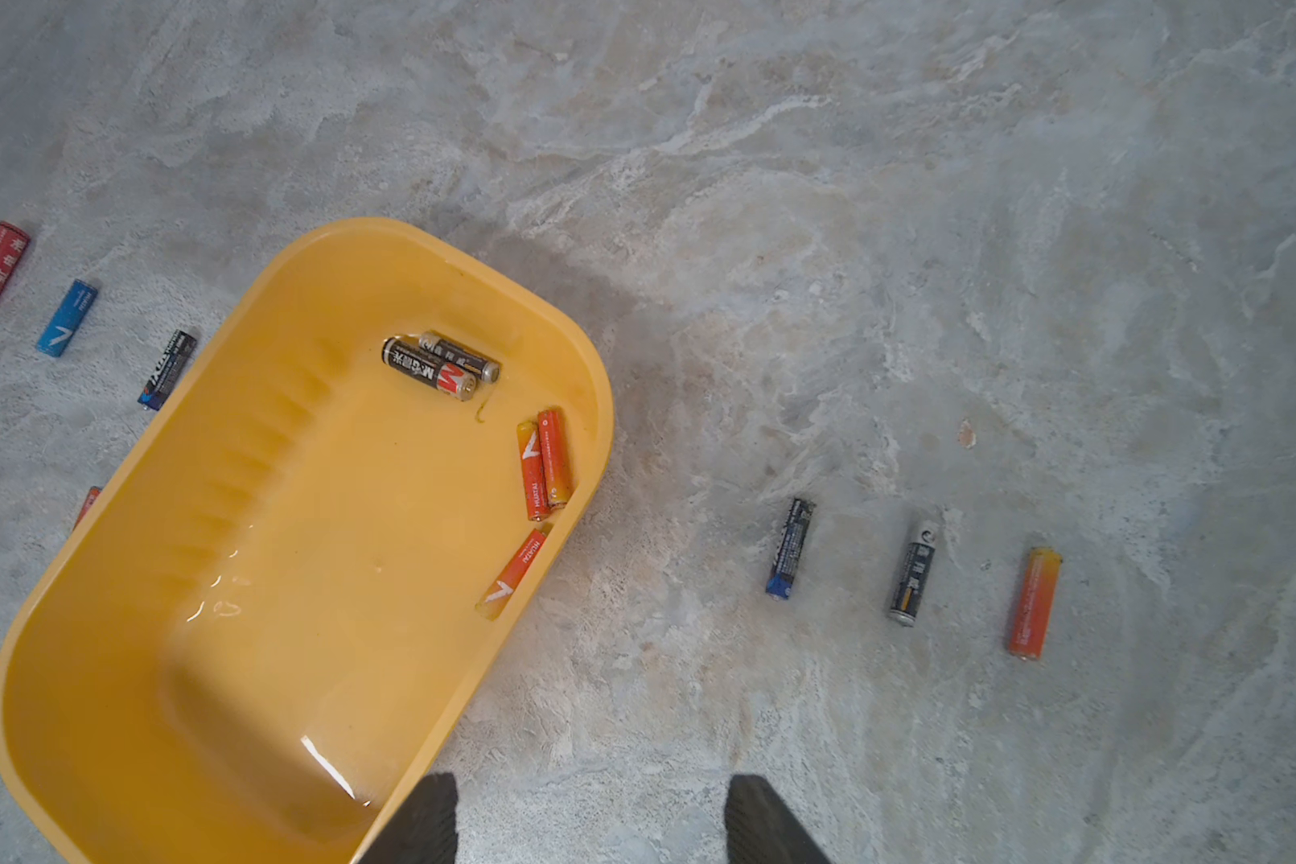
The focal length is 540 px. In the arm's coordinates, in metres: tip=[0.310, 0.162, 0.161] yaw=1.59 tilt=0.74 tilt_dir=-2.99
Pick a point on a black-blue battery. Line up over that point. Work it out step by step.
Black-blue battery: pixel (79, 297)
Where the gripper would land: (633, 706)
Offset right in the image ≈ -0.322 m
Offset up in the image ≈ 0.205 m
Image right, in the arm's axes = (cos(yaw), sin(yaw)) = (cos(1.59), sin(1.59)) = (-0.019, 1.000)
Image up, in the arm's axes = (-sin(yaw), cos(yaw)) = (-1.000, -0.019)
Move = offset right × image right + offset up × image up = -0.322 × (-0.019, 1.000) + 0.205 × (-1.000, -0.019) = (-0.199, -0.326) m
New position = tip + move = (0.310, 0.162) + (-0.199, -0.326) = (0.111, -0.164) m
Distance to move = √((-0.199)² + (-0.326)²) = 0.382 m
Lined up already (within 0.02 m)? 0.382 ≥ 0.02, so no
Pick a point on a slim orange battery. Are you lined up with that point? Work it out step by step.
Slim orange battery: pixel (529, 451)
Where the gripper would land: (633, 706)
Offset right in the image ≈ -0.048 m
Offset up in the image ≈ 0.108 m
Image right, in the arm's axes = (cos(yaw), sin(yaw)) = (cos(1.59), sin(1.59)) = (-0.019, 1.000)
Image up, in the arm's axes = (-sin(yaw), cos(yaw)) = (-1.000, -0.019)
Move = offset right × image right + offset up × image up = -0.048 × (-0.019, 1.000) + 0.108 × (-1.000, -0.019) = (-0.107, -0.050) m
New position = tip + move = (0.310, 0.162) + (-0.107, -0.050) = (0.203, 0.112) m
Distance to move = √((-0.107)² + (-0.050)²) = 0.118 m
Lined up (within 0.02 m)? 0.118 ≥ 0.02, so no
